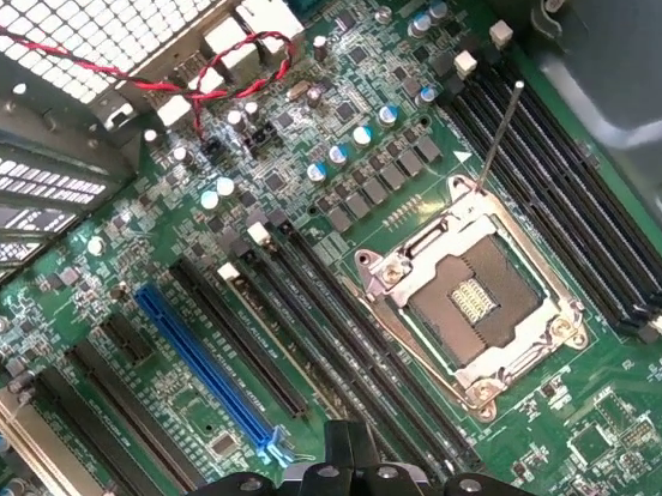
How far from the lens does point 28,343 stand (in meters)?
0.215

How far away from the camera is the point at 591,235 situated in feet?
0.748

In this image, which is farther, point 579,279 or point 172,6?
point 579,279

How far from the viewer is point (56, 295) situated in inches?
8.49

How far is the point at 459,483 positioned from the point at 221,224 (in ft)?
0.521

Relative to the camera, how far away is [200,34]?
190 mm

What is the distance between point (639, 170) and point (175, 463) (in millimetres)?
254

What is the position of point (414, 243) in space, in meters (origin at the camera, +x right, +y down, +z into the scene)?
(0.039, -0.002, 0.222)

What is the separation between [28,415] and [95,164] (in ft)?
0.399

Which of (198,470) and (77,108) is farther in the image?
(198,470)

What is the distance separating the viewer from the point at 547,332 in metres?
0.224

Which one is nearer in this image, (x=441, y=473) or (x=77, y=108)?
(x=77, y=108)

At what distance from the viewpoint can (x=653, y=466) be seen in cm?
23.2

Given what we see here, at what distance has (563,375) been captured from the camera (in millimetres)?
229

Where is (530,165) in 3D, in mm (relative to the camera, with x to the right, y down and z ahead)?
(92, -38, 222)

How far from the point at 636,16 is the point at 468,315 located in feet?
0.438

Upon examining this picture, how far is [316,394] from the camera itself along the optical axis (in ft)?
0.731

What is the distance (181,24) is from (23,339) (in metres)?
0.160

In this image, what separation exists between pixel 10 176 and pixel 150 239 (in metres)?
0.080

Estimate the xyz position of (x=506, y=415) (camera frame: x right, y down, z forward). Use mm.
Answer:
(85, 81, 228)

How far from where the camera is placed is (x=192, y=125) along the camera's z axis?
0.217 m
